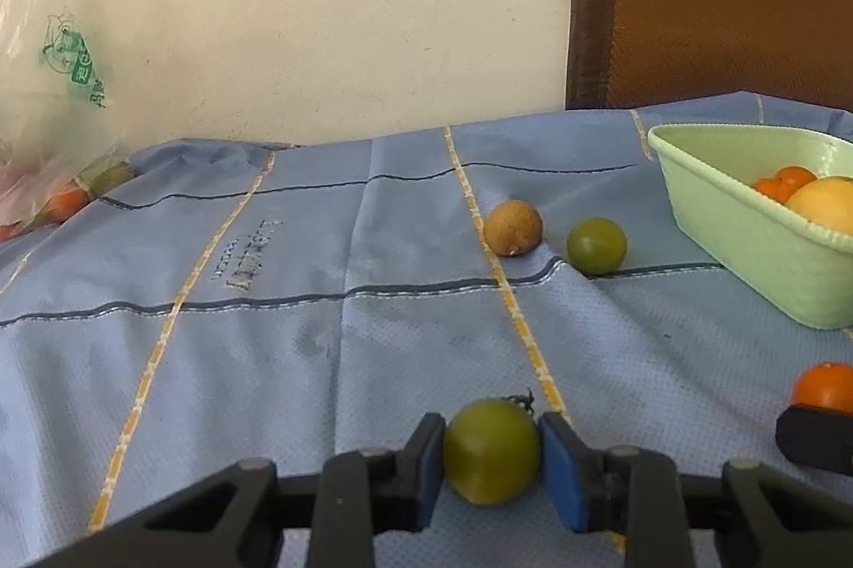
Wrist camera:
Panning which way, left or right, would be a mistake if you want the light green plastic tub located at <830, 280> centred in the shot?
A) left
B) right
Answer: A
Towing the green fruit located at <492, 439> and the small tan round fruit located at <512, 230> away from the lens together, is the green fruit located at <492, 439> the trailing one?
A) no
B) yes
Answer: B
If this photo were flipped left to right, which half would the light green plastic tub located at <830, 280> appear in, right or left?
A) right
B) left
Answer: B
